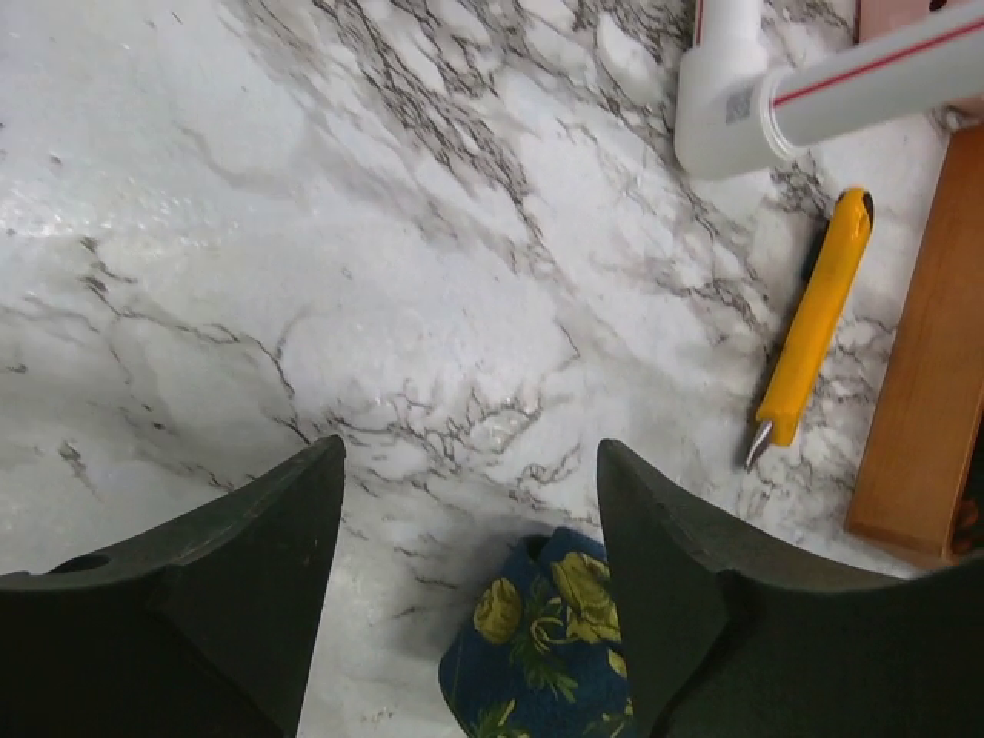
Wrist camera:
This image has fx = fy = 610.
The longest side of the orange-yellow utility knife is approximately 0.130 metres.
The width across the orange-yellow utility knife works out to 0.019 metres.
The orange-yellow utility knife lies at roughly 0.282 metres from the camera.
